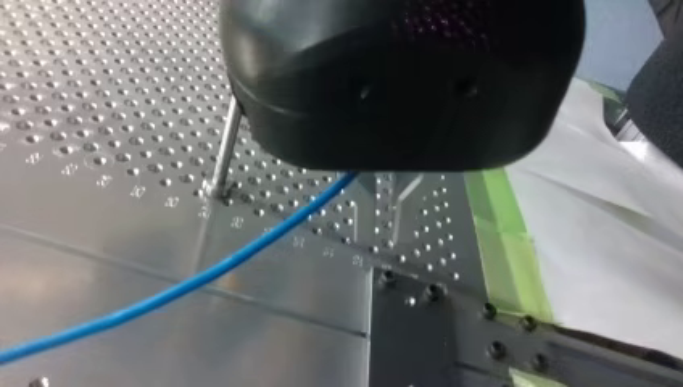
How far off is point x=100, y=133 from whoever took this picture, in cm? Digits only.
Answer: 32.1
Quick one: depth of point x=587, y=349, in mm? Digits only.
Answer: 332
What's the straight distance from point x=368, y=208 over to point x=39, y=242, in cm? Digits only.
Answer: 20.4
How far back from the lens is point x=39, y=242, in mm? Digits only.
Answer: 242
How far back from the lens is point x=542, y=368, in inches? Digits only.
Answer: 11.7
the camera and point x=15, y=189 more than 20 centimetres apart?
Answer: yes
